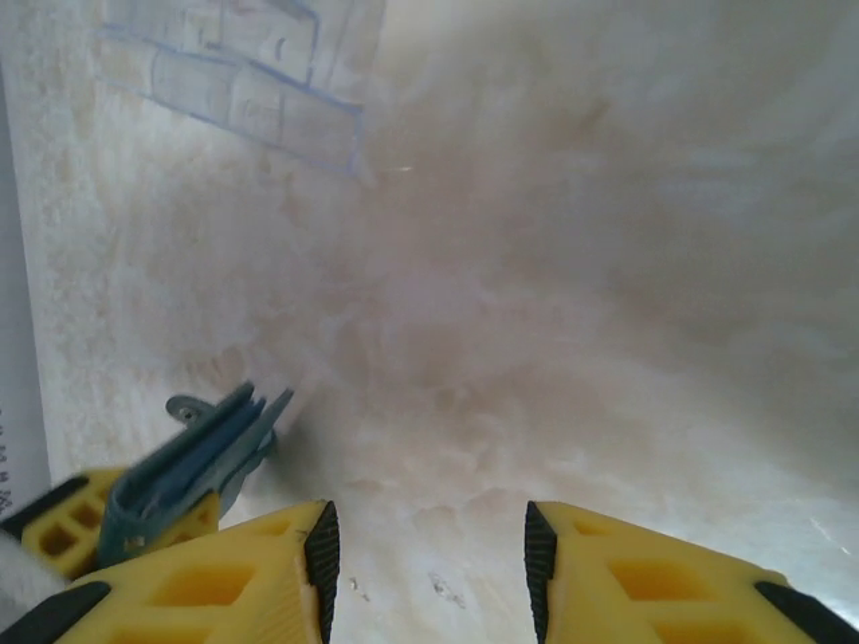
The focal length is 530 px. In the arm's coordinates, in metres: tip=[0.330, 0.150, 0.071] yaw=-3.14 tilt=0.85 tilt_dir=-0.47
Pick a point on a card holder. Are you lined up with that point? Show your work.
Card holder: at (203, 463)
Spot straight below the gripper: (597, 447)
Offset right in the image ≈ -0.119 m
Offset up in the image ≈ -0.021 m
Image right, in the arm's axes = (cos(yaw), sin(yaw)) = (cos(-3.14), sin(-3.14)) = (-1.000, -0.002)
Image up, in the arm's axes = (-sin(yaw), cos(yaw)) = (0.002, -1.000)
Move = offset right × image right + offset up × image up = -0.119 × (-1.000, -0.002) + (-0.021) × (0.002, -1.000) = (0.119, 0.021) m
Target = tip + move = (0.330, 0.150) + (0.119, 0.021) = (0.449, 0.171) m
Length of the move = √(0.119² + 0.021²) = 0.121 m
Lined up (within 0.02 m)? 0.121 ≥ 0.02, so no
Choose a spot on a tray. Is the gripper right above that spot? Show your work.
Tray: at (243, 69)
Spot straight below the gripper: (597, 447)
Offset right in the image ≈ -0.172 m
Offset up in the image ≈ 0.137 m
Image right, in the arm's axes = (cos(yaw), sin(yaw)) = (cos(-3.14), sin(-3.14)) = (-1.000, -0.002)
Image up, in the arm's axes = (-sin(yaw), cos(yaw)) = (0.002, -1.000)
Move = offset right × image right + offset up × image up = -0.172 × (-1.000, -0.002) + 0.137 × (0.002, -1.000) = (0.172, -0.137) m
Target = tip + move = (0.330, 0.150) + (0.172, -0.137) = (0.502, 0.013) m
Length of the move = √(0.172² + (-0.137)²) = 0.220 m
Lined up (within 0.02 m)? 0.220 ≥ 0.02, so no
